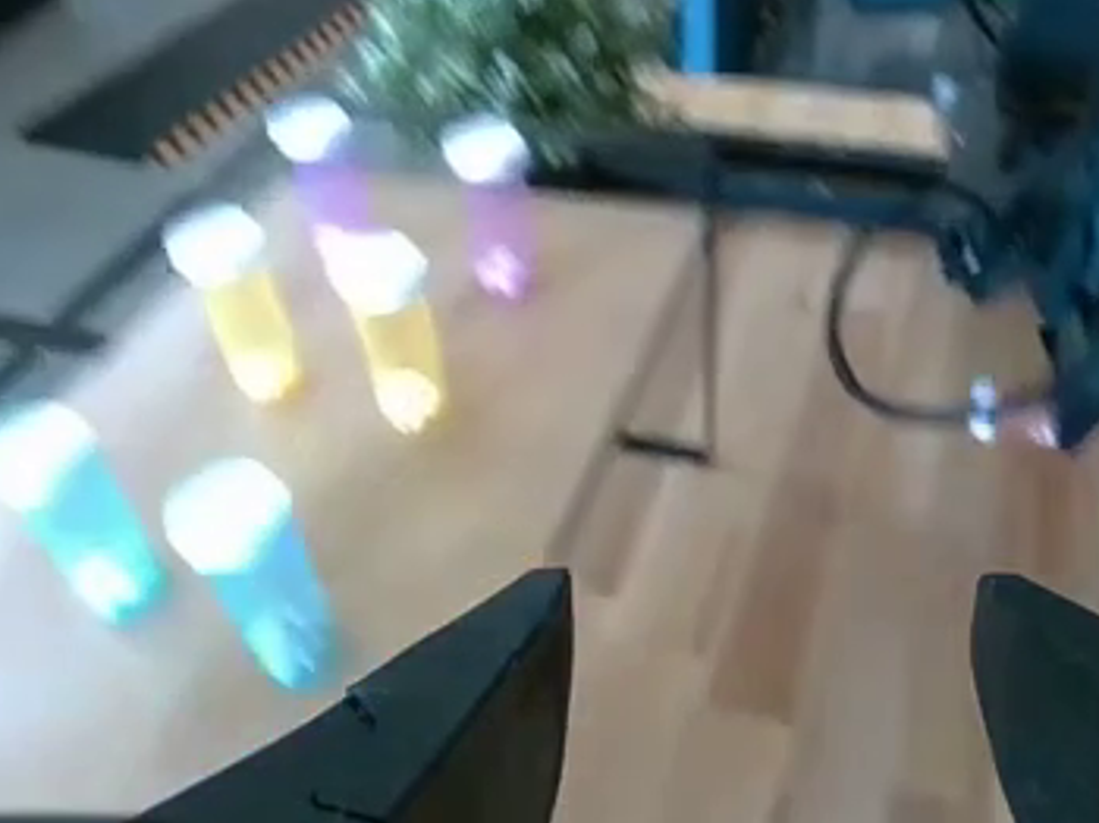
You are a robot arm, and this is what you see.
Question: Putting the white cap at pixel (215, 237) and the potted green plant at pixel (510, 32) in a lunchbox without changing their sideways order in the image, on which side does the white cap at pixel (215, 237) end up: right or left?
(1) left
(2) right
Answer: 1

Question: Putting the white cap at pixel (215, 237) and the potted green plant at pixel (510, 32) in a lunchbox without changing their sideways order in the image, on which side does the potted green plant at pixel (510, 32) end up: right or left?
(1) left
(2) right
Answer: 2

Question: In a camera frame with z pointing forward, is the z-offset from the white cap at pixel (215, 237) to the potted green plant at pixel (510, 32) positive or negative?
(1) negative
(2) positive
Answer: 2

